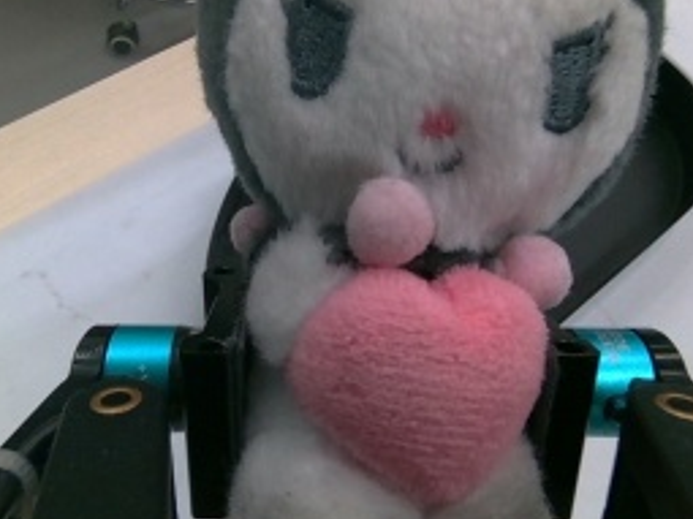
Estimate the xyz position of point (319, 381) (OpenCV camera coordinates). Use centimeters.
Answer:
(-0.3, 1.5, 7.0)

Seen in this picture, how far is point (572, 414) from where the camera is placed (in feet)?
0.28

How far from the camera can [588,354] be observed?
8.3cm

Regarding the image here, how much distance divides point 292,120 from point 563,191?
0.04 m

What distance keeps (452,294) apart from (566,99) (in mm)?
26

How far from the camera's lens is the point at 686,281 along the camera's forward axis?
312 millimetres

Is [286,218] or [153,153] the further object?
[153,153]

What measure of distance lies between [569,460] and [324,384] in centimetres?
4.0

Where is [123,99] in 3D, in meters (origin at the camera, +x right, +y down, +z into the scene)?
(-0.132, -0.094, 0.341)

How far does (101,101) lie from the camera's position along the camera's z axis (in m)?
0.34

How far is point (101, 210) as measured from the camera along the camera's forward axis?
0.29 meters

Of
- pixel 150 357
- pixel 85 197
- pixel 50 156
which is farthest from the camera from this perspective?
pixel 50 156

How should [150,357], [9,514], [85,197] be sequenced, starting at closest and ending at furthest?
1. [9,514]
2. [150,357]
3. [85,197]

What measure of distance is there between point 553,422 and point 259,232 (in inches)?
1.95

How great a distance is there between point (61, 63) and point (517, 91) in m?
1.23

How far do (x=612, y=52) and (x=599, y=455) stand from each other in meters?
0.23

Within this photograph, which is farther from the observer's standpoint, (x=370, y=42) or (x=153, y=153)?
(x=153, y=153)

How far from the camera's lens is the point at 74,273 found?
10.67 inches

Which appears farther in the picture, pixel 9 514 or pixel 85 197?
pixel 85 197

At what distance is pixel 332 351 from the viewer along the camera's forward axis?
6.9cm

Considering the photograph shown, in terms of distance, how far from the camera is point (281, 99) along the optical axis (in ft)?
0.24

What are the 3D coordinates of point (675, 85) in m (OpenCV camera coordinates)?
(0.184, -0.098, 0.346)

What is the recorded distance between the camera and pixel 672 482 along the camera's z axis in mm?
62
